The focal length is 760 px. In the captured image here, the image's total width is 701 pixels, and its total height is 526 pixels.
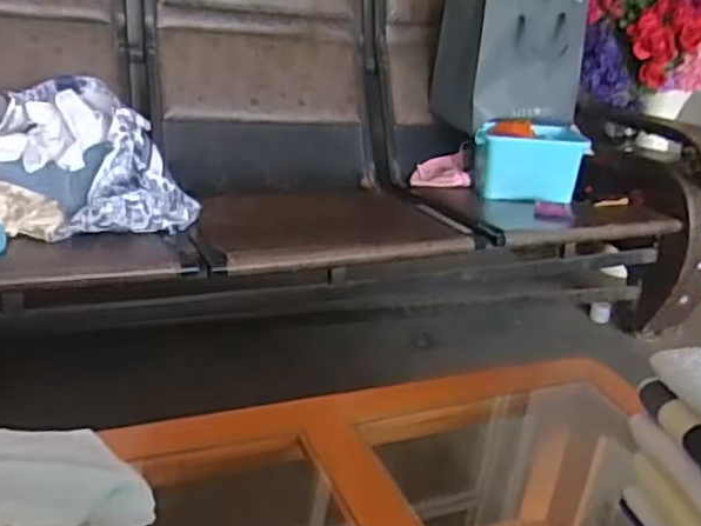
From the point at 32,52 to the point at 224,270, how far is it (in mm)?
665

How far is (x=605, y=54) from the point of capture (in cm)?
207.1

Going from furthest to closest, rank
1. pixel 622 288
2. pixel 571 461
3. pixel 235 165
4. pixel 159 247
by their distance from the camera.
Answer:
1. pixel 622 288
2. pixel 235 165
3. pixel 159 247
4. pixel 571 461

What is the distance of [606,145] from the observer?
2141mm

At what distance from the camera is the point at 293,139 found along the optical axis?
5.986 feet

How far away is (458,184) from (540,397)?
0.86 m

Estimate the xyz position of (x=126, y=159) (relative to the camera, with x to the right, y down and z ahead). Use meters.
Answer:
(-0.386, -0.179, 1.336)

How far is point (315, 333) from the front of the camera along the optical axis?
182.3 centimetres

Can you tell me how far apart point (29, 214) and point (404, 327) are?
2.760ft

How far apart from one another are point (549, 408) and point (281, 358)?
87.2cm

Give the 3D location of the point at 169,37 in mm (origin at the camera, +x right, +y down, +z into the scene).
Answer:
(-401, -503, 1711)

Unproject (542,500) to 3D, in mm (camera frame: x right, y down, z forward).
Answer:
(291, 360, 1155)

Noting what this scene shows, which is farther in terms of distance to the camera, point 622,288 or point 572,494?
point 622,288

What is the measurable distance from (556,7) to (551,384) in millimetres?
1046

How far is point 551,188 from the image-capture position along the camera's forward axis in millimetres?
1835

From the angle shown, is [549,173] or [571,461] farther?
[549,173]

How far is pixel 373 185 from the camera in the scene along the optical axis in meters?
1.87

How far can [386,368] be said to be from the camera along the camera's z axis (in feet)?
5.98

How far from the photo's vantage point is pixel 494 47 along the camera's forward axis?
176.1 cm

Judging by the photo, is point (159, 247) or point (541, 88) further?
point (541, 88)

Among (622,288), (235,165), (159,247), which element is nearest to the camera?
(159,247)

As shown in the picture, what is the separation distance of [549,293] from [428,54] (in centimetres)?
68.6

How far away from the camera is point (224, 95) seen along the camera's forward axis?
5.773 feet
